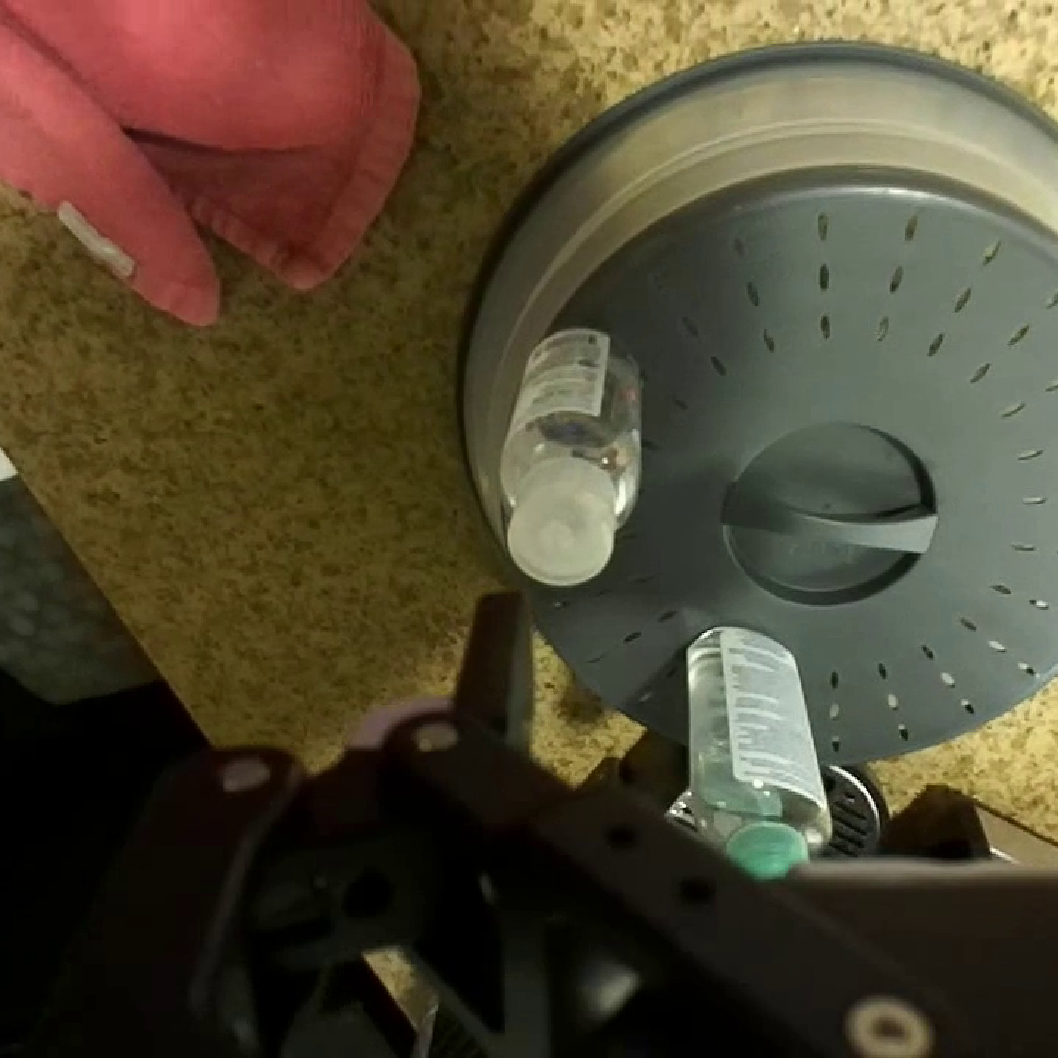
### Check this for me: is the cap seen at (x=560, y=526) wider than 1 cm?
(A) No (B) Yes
(B) Yes

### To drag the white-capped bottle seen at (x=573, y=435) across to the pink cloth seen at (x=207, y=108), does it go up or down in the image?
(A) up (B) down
(A) up

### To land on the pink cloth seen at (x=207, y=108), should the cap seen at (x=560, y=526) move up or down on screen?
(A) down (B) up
(B) up

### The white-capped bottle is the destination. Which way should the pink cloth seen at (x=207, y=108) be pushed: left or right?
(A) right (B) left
(A) right

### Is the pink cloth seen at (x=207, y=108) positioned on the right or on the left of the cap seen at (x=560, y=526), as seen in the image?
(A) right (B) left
(B) left

